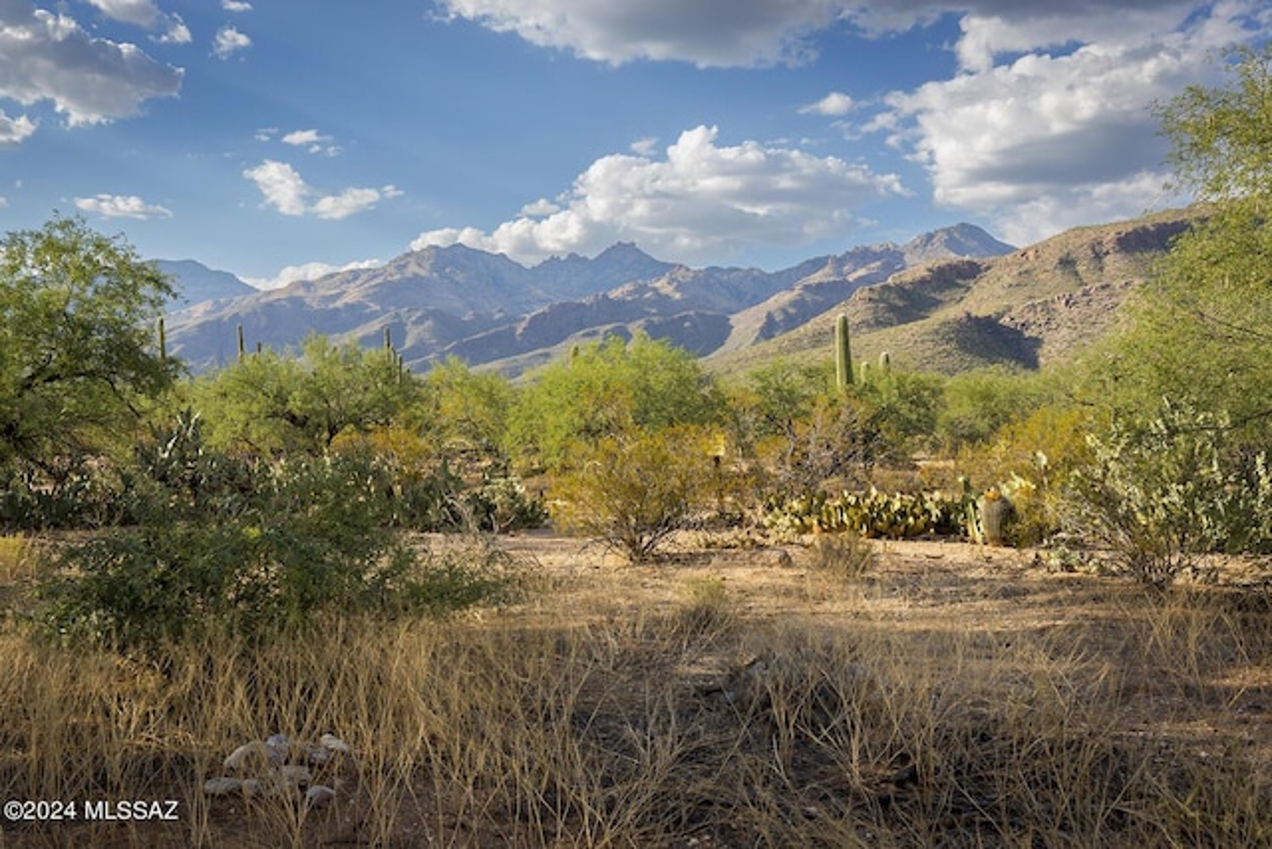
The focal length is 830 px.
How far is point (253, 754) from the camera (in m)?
4.043
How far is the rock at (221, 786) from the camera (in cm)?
388.1
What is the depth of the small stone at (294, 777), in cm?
388.8
